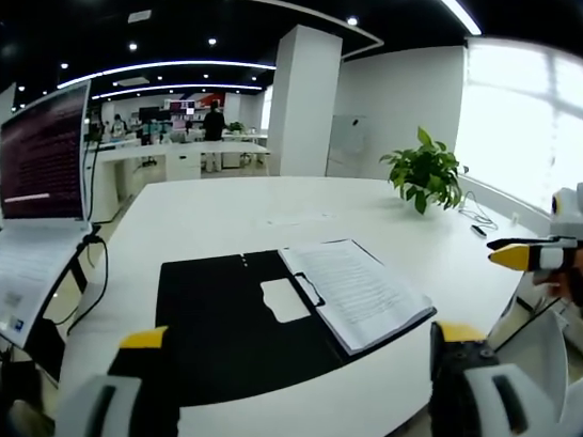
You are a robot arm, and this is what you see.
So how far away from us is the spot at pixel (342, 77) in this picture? About 3.528 m.
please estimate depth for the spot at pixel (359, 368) It's about 0.252 m away.
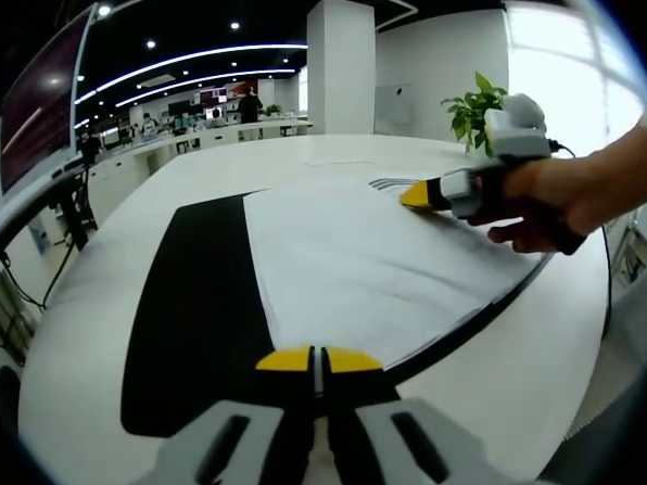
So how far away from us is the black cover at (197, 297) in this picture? About 0.153 m.
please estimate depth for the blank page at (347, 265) It's about 0.184 m away.
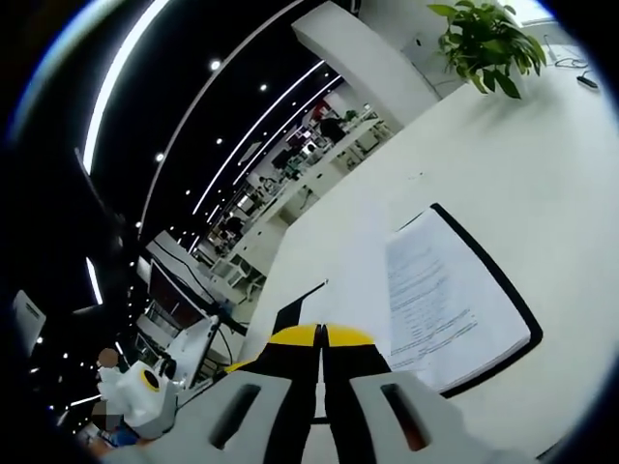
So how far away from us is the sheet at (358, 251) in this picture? About 0.462 m.
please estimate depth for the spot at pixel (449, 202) It's about 0.321 m away.
